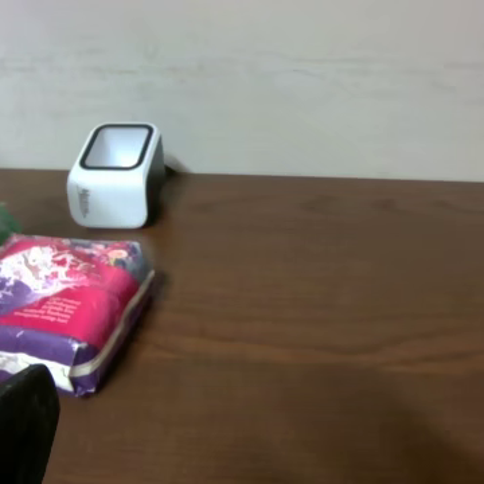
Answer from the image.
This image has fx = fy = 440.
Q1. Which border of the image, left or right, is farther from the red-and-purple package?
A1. right

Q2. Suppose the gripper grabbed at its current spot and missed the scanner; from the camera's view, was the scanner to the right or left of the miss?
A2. left

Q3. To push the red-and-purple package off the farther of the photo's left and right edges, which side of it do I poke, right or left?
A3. left

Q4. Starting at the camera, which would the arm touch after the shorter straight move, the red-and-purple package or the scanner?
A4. the red-and-purple package

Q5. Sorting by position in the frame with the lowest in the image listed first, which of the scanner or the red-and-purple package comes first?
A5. the red-and-purple package

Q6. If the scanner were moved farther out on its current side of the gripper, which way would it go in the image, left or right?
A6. left

